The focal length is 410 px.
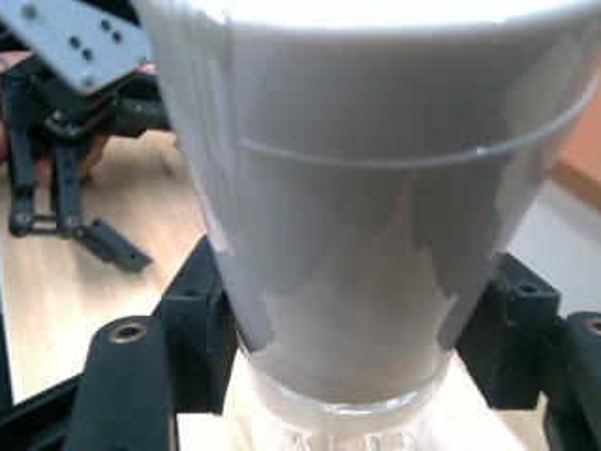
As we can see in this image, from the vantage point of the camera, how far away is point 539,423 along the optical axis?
0.188 meters

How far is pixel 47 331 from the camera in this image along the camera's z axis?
22.7 centimetres

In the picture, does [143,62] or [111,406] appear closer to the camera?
[111,406]

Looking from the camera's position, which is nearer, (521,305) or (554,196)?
(521,305)

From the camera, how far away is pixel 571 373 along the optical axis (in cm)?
6.1

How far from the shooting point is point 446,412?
193 mm

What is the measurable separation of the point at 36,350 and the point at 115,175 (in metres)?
0.146

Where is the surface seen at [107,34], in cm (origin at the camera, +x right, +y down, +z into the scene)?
(-9.6, -9.5, 20.3)

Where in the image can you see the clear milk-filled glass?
[365,233]

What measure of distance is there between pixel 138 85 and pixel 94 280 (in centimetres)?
12.6

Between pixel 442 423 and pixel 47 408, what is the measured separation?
17.8cm

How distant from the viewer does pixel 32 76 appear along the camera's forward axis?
0.208 meters

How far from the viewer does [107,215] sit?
11.42 inches

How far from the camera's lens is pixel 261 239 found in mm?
53

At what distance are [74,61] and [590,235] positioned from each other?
0.248m

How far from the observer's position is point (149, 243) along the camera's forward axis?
27.5 centimetres

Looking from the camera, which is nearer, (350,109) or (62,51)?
(350,109)

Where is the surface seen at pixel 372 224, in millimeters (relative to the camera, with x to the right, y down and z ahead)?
(8, 0, 47)
